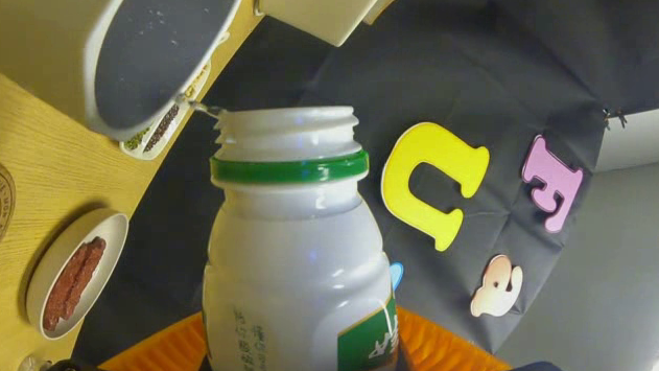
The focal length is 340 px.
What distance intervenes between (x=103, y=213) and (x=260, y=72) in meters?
0.50

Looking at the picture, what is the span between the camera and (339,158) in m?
0.08

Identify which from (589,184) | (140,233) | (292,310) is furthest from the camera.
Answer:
(589,184)

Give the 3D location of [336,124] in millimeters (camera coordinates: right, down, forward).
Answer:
(2, -16, 78)

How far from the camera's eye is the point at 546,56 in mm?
950

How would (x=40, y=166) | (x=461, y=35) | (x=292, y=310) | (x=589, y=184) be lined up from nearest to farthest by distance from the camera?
(x=292, y=310)
(x=40, y=166)
(x=461, y=35)
(x=589, y=184)

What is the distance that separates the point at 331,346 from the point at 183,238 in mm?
626

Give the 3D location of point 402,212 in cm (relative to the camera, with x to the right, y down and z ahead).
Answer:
(17.0, 7.3, 77.9)

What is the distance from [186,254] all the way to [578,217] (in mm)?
1261

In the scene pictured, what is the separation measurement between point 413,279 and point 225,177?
80.2 centimetres

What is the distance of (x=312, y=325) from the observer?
7.4 cm

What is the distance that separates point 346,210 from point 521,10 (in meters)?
1.16

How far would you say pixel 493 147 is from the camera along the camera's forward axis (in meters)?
0.86

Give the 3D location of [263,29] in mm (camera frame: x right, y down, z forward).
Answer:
(-139, -387, 663)

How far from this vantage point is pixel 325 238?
7.7 cm

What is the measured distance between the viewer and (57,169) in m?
0.19

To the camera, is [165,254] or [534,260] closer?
[165,254]

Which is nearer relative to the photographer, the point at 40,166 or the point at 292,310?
the point at 292,310

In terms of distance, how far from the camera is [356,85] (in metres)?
0.73

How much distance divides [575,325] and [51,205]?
1660 millimetres

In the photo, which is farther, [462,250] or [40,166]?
[462,250]

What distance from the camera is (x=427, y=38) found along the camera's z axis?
790 mm

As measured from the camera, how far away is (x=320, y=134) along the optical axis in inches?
3.00
